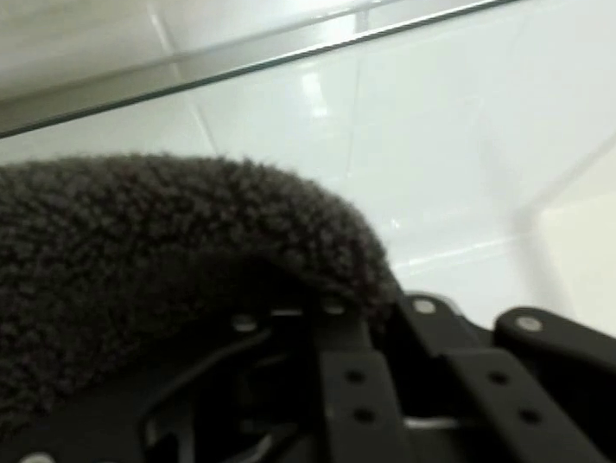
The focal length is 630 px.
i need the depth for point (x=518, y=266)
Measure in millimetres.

875 mm.

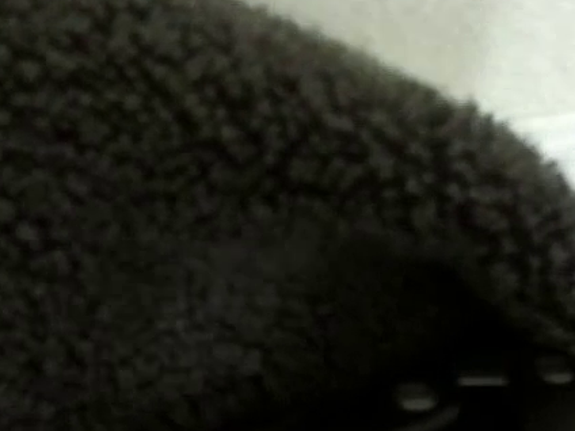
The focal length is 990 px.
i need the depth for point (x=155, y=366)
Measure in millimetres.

135 mm.

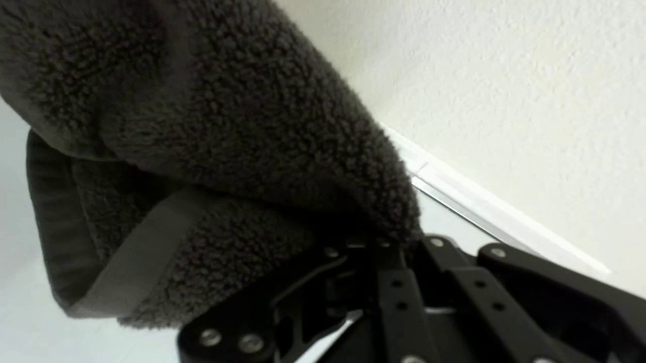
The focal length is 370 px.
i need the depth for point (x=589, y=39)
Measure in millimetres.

367 mm.

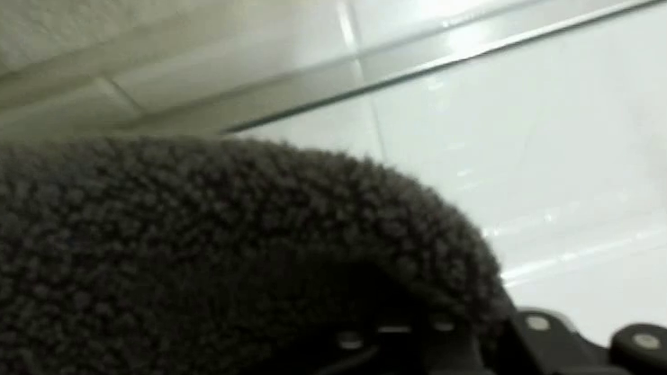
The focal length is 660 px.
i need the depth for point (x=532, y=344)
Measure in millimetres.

119 mm.

